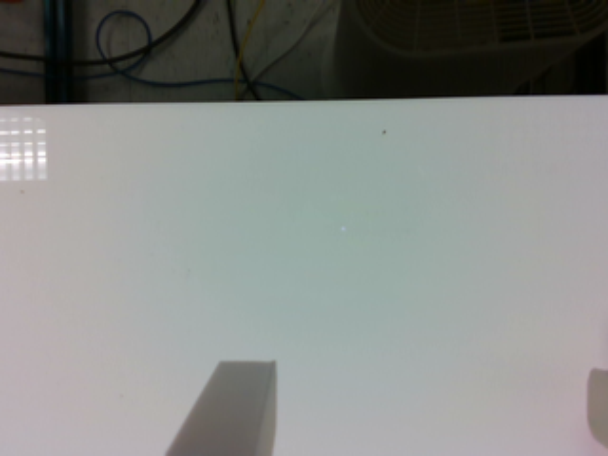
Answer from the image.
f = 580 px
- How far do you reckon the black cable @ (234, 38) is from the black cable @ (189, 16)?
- Around 10.7 cm
